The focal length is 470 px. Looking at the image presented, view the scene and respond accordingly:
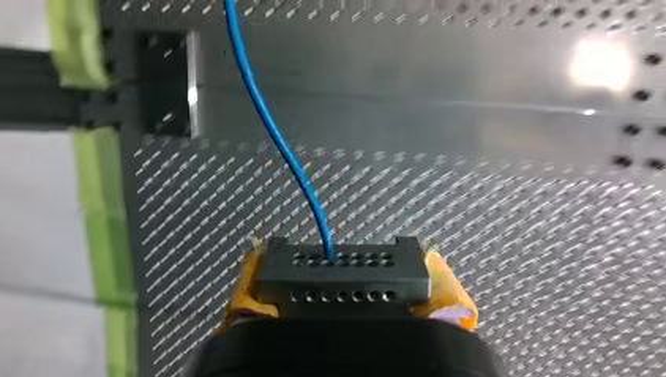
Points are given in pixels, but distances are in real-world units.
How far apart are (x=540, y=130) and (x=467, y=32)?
4.46 inches

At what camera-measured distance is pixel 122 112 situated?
492 millimetres

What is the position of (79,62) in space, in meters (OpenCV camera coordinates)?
(-0.252, -0.125, 0.480)

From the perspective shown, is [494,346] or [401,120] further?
[494,346]

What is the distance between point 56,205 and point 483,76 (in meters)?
0.47

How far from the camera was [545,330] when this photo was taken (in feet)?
1.67

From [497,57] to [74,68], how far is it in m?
0.41

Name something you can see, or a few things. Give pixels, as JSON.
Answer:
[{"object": "black connector", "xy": [341, 278]}]

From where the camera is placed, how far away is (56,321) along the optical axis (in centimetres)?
59.1

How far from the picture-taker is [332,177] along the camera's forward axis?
48.5 centimetres

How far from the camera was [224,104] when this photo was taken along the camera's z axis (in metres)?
0.48

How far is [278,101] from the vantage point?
0.47m

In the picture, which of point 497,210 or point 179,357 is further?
point 179,357

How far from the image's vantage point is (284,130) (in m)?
0.48

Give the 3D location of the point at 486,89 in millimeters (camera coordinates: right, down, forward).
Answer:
(141, -91, 439)

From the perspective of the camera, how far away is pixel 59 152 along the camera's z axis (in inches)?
20.35

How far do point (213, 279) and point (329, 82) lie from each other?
25.9 cm

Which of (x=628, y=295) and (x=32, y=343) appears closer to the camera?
(x=628, y=295)
